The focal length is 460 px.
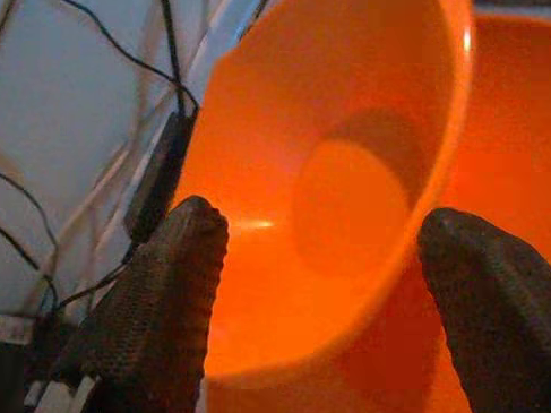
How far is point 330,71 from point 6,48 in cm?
32.6

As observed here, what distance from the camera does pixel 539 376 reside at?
62mm

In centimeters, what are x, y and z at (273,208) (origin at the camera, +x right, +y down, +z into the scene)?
(-0.1, 0.1, 25.9)

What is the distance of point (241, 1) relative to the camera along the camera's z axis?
0.454 meters

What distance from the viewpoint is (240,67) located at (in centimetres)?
26.2

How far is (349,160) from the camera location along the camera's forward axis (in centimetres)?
22.5

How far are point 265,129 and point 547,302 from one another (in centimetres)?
21.0

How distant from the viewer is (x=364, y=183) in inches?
8.25

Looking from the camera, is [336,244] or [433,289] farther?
[336,244]

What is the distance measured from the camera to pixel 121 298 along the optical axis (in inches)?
2.79

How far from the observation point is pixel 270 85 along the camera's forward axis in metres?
0.255

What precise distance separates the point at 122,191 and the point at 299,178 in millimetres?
293

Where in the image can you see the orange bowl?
(334, 178)

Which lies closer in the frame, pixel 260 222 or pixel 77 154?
pixel 260 222

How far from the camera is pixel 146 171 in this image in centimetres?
47.5

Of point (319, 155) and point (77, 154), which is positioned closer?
point (319, 155)

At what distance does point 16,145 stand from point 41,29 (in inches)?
4.43

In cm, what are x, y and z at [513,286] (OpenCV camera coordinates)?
(3.7, 1.3, 7.0)
